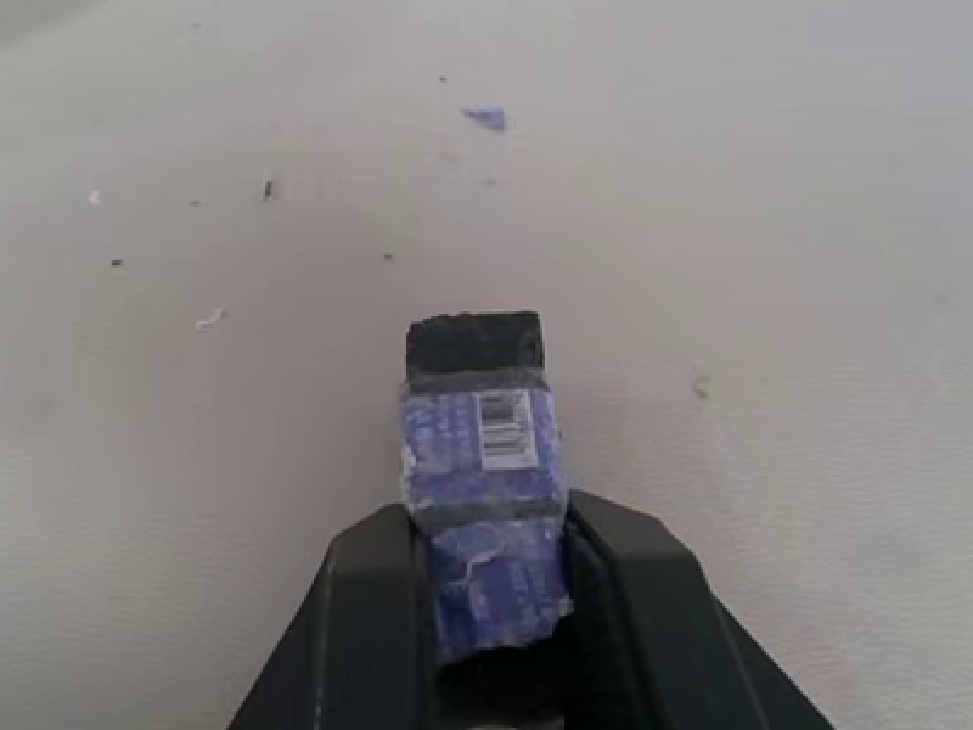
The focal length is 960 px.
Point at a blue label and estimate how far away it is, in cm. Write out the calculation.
Location: (480, 473)
Endpoints: (424, 528), (560, 518)
Apparent size = √((560 − 424)² + (528 − 518)²) = 136 px
Actual size ≈ 1.2 cm
Distance = focal length × actual size / apparent size = 960 × 1.2 / 136 = 8.5 cm
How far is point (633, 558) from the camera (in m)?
0.08
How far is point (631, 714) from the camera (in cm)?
6.6
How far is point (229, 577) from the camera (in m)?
0.10
